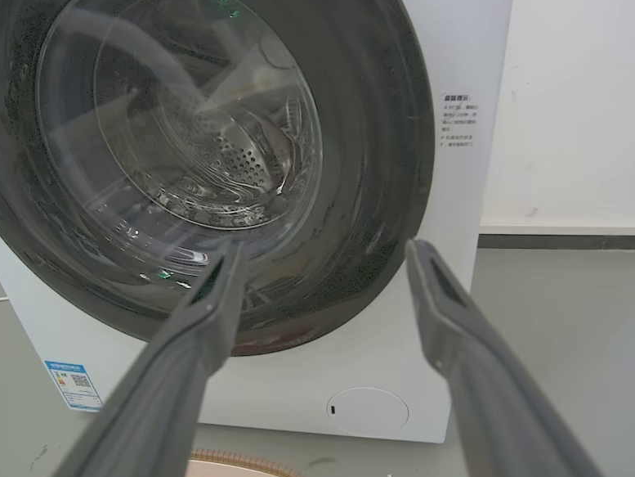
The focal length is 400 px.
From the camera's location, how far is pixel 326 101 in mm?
337

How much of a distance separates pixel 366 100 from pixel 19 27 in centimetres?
33.0

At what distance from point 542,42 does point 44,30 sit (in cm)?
79.4

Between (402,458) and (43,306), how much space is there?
555mm

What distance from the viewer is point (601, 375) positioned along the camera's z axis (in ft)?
2.189

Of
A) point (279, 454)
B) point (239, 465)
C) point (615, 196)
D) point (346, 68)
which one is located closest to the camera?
point (346, 68)

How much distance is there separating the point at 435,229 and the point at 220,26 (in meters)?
0.276

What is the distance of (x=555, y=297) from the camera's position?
2.738ft

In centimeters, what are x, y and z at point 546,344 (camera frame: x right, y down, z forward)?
(41.8, 19.3, 73.6)

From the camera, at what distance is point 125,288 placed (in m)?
0.498

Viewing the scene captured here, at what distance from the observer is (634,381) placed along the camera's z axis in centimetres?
65.0

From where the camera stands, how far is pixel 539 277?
0.897 m

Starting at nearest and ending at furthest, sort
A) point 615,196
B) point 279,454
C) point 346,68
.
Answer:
point 346,68 → point 279,454 → point 615,196

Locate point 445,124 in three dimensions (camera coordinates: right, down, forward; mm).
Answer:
(110, -98, 345)

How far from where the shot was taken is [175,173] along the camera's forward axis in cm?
47.7

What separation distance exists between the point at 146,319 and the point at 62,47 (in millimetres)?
310

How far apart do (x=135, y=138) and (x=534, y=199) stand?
82.6 cm

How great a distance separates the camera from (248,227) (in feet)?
1.570

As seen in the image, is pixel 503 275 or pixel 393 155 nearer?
pixel 393 155

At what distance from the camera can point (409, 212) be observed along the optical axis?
0.343 meters

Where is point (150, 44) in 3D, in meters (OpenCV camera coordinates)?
(-0.164, -0.190, 0.392)

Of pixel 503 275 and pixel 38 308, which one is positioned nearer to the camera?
pixel 38 308

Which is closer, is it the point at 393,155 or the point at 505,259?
the point at 393,155
